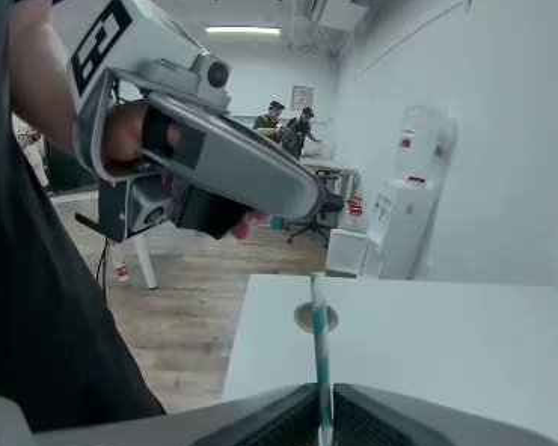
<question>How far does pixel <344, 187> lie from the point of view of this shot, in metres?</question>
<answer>2.89m</answer>
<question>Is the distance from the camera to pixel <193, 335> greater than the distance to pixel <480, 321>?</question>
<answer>yes</answer>
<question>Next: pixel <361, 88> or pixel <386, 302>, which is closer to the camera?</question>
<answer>pixel <386, 302></answer>
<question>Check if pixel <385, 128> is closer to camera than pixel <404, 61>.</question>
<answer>no</answer>
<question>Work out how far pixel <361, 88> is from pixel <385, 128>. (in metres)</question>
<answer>1.24m</answer>
